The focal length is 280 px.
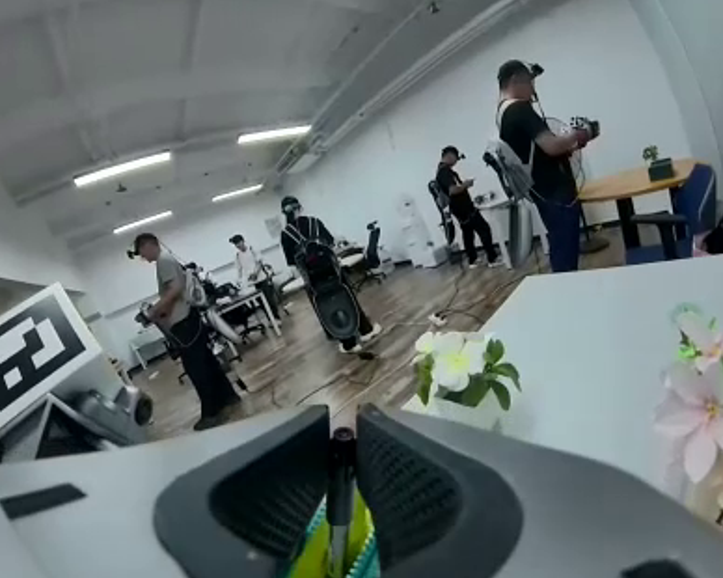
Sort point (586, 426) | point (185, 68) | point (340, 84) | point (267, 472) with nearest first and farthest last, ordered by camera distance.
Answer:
1. point (267, 472)
2. point (586, 426)
3. point (185, 68)
4. point (340, 84)

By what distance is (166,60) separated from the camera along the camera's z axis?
205.3 centimetres

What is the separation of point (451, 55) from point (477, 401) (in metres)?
4.250

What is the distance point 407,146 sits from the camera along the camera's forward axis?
13.352 ft

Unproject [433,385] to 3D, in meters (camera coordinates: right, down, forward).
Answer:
(0.084, 0.112, 0.319)

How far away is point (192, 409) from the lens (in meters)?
2.640

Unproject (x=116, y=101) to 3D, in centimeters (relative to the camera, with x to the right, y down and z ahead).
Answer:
(-276.8, -210.0, 212.9)

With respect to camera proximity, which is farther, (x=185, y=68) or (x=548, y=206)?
(x=185, y=68)

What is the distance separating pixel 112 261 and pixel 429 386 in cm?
657.1

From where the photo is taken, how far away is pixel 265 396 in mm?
2401

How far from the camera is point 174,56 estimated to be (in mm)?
2064

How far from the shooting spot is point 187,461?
0.061 metres

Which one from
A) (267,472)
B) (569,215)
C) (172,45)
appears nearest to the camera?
(267,472)

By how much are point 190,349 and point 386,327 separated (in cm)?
190.1

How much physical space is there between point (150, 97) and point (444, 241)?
4498mm

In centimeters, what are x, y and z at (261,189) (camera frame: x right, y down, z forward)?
(-223.4, -223.8, 585.5)

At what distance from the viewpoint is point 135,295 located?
183.72 inches

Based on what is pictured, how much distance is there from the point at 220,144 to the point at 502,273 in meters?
4.680

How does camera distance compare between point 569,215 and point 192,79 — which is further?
point 192,79

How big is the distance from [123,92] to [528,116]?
3.846 m

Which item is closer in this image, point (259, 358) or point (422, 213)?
point (259, 358)

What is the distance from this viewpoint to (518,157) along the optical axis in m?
1.375

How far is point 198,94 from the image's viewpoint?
280.7 centimetres
